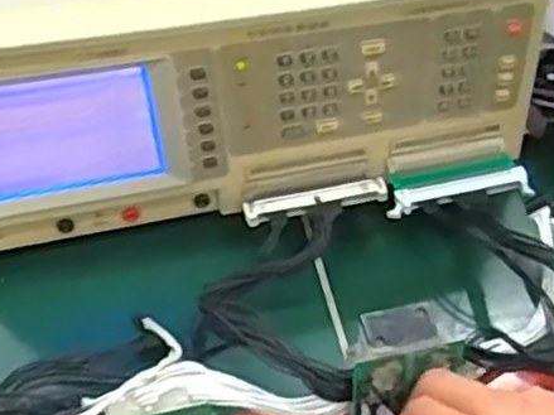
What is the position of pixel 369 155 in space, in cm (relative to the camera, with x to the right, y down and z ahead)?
(6.9, -3.9, 61.6)

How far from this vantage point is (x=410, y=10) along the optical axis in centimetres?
52.5

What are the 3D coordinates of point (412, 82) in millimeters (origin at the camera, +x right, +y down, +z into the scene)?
(94, -87, 569)

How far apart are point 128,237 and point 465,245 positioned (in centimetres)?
25.0

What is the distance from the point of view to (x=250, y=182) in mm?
603

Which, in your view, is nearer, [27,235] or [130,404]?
[130,404]

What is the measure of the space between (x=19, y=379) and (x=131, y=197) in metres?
0.147

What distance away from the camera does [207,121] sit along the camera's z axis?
0.559 meters

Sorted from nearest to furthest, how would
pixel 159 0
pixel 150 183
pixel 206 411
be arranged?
pixel 206 411
pixel 159 0
pixel 150 183

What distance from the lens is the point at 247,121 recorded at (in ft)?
1.855

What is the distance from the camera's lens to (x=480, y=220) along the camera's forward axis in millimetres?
573

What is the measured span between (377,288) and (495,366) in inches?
6.10

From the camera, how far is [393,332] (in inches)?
18.19

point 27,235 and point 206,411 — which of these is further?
point 27,235

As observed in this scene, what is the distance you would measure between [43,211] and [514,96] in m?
0.344

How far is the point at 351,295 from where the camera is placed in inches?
25.51

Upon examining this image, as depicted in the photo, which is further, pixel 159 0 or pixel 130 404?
pixel 159 0

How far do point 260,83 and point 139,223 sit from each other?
147 millimetres

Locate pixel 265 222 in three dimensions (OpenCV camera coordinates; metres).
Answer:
(-0.007, 0.010, 0.582)

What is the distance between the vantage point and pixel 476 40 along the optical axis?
1.829ft

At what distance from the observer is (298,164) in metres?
0.604

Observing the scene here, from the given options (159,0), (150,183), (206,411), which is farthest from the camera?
(150,183)
